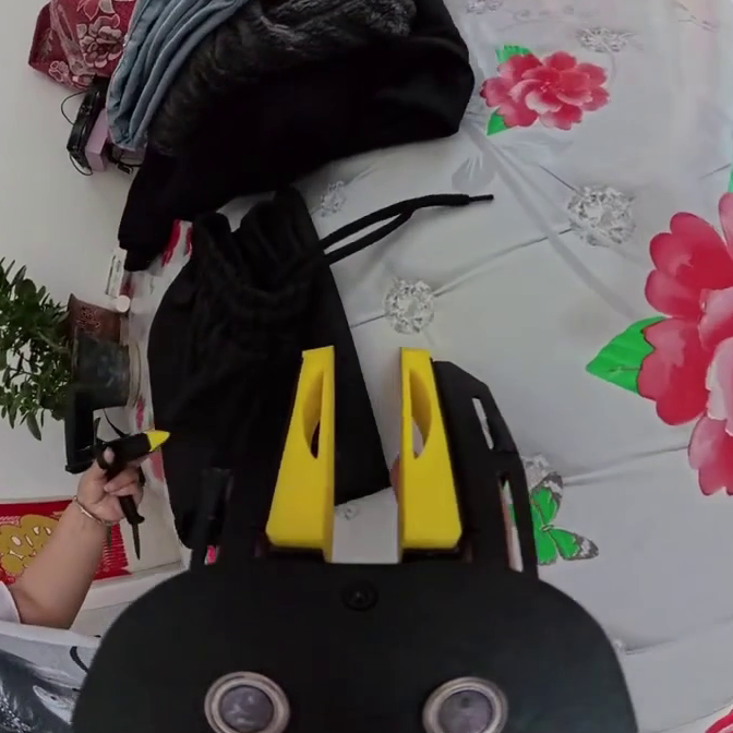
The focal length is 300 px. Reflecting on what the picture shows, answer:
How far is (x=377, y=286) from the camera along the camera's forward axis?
0.780 ft

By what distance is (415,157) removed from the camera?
21.7 cm

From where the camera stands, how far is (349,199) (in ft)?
0.85

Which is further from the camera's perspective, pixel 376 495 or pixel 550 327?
pixel 376 495

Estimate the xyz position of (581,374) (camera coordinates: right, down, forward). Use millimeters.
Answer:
(122, 5, 150)

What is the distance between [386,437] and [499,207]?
0.18 m

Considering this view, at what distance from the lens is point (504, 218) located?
177mm

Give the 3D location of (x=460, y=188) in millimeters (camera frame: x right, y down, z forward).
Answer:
(70, -128, 195)

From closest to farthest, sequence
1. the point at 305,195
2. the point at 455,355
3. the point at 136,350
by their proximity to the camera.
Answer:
the point at 455,355
the point at 305,195
the point at 136,350

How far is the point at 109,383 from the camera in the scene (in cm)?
67.2

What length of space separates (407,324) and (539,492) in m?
0.14

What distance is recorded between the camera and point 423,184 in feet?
0.70

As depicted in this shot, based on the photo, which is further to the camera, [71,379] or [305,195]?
[71,379]

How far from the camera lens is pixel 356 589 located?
0.153 ft

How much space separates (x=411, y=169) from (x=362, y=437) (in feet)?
0.72

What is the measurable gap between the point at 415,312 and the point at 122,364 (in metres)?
0.89

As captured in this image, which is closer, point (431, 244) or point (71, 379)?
point (431, 244)

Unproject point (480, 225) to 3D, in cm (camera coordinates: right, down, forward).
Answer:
(7.8, -9.5, 18.7)

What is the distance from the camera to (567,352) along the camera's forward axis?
155 millimetres

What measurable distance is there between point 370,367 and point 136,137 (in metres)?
0.44

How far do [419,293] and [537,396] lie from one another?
106 mm

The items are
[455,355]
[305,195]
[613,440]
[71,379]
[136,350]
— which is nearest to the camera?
[613,440]

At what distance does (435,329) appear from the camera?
0.680 ft
